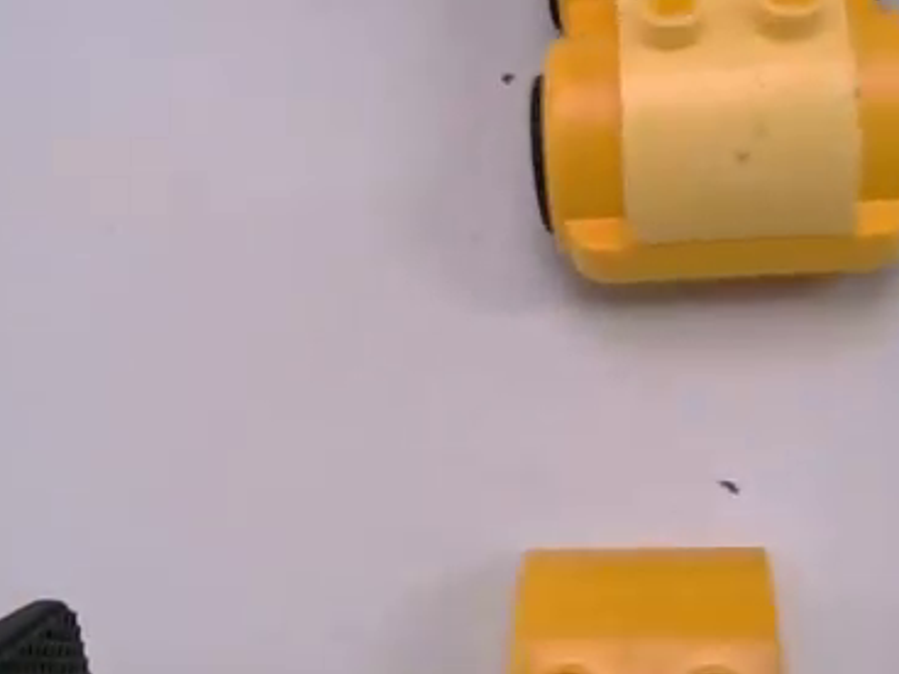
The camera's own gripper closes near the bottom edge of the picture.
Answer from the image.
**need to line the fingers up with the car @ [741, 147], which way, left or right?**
Right.

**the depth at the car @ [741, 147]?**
About 12.9 cm.

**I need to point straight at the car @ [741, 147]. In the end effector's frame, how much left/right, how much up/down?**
Right 2.7 cm and up 3.5 cm.

